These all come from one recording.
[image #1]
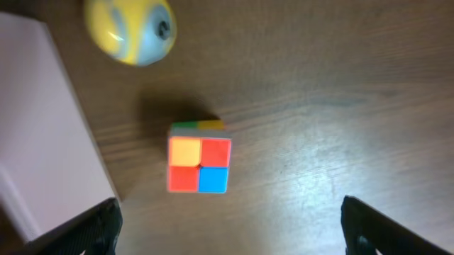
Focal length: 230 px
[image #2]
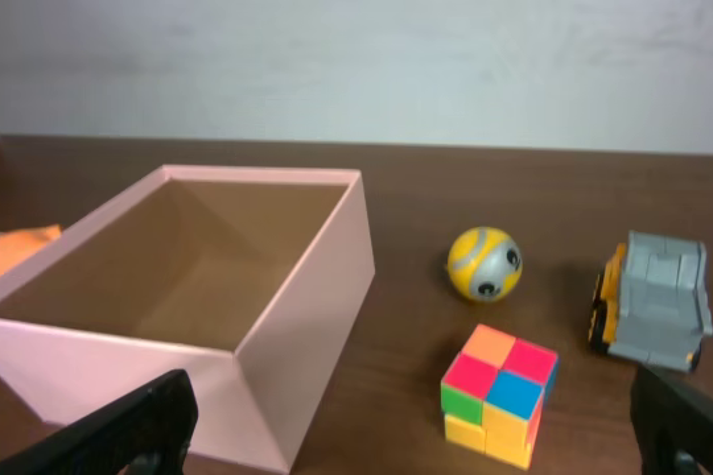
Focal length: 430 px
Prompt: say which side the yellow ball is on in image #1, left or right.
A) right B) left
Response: B)

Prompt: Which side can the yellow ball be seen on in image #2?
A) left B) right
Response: B)

